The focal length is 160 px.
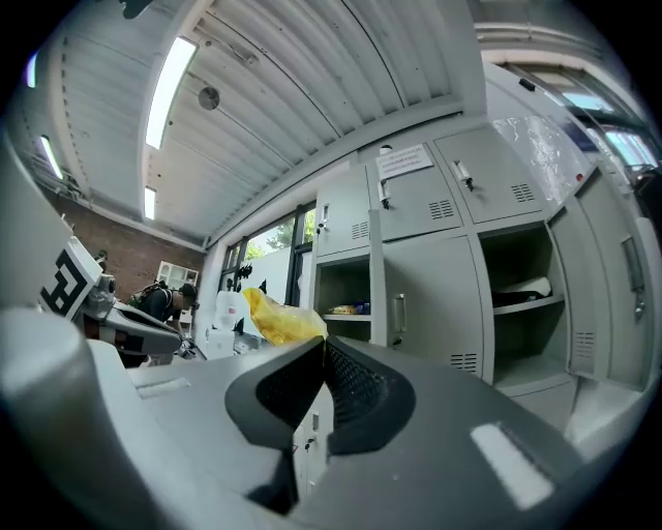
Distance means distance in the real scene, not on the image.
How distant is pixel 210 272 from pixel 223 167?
2.38m

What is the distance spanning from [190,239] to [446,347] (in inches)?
203.47

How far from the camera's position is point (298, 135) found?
4.623ft

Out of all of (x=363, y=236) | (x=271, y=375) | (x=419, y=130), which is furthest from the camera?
(x=419, y=130)

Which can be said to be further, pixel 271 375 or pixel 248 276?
pixel 248 276

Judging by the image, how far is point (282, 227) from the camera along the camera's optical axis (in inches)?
91.08

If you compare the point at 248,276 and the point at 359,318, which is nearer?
the point at 359,318

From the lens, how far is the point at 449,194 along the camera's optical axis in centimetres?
40.6

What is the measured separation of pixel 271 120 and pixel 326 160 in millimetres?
718

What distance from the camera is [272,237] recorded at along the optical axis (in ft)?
7.95

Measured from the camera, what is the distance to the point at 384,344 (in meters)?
0.21

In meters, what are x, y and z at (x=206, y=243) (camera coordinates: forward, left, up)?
(3.591, 3.297, 0.472)

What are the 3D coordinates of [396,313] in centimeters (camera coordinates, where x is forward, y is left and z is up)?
(40.7, -19.2, -14.6)

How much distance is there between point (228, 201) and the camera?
2.39 metres

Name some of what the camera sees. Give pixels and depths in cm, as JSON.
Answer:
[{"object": "packet", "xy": [277, 320], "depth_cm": 13.0}]

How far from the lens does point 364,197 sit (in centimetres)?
60.6

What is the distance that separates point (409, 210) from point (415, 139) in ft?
3.68

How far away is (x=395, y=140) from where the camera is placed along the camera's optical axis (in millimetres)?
1140
